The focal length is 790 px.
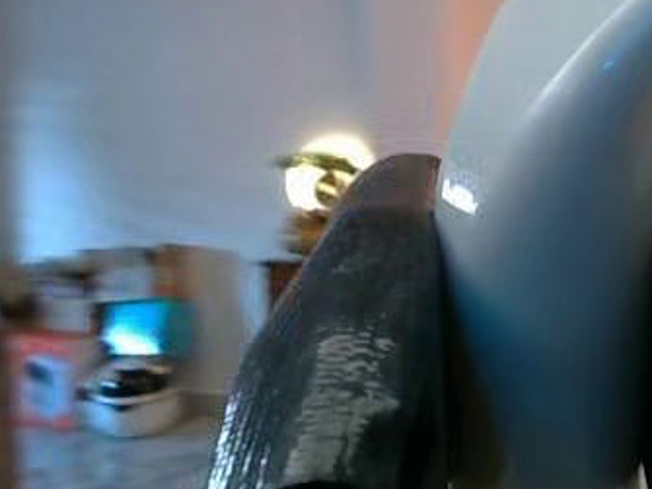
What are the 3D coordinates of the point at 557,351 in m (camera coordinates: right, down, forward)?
(0.020, 0.009, 0.066)

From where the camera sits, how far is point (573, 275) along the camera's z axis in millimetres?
62

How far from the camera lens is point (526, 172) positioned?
6.2cm

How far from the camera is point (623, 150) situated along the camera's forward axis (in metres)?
0.06

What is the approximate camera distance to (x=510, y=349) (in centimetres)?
6.7

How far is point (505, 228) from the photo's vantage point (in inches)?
2.50

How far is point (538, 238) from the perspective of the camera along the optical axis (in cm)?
6.2

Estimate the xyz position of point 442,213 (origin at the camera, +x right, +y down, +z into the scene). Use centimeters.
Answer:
(1.1, -0.3, 7.1)

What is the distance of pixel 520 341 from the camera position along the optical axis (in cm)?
6.6

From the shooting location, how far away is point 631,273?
6.3cm

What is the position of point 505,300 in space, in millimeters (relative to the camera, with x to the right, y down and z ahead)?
(15, 5, 65)

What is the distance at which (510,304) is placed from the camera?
0.07 m
